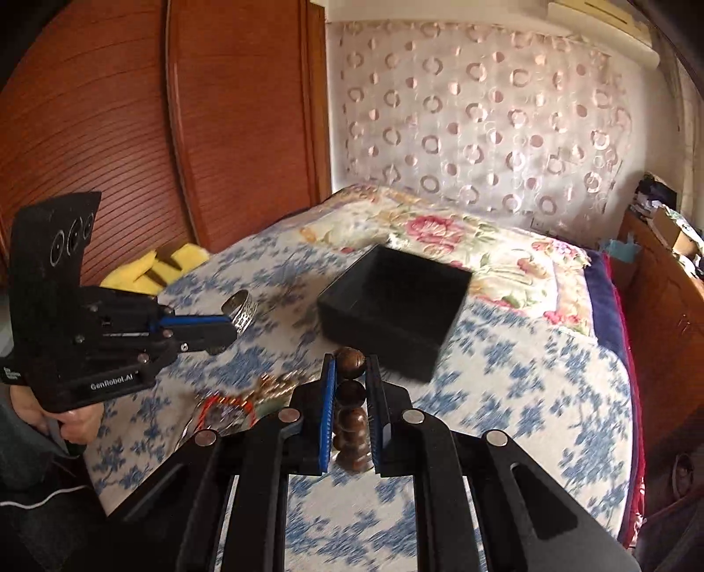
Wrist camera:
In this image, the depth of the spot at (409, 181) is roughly 2.0 metres.
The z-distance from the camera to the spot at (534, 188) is 1.5 metres.
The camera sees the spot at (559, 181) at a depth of 1.3 metres.
